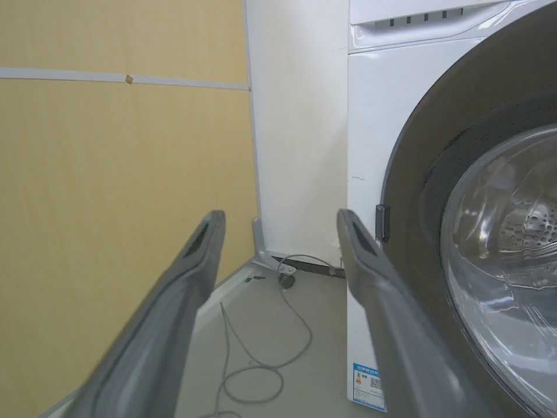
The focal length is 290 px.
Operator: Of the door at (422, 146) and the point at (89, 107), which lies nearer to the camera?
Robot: The door at (422, 146).
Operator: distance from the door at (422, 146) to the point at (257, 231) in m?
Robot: 0.929 meters.
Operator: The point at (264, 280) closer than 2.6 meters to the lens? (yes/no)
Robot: Yes.
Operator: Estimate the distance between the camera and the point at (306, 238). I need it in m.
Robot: 1.197 meters.
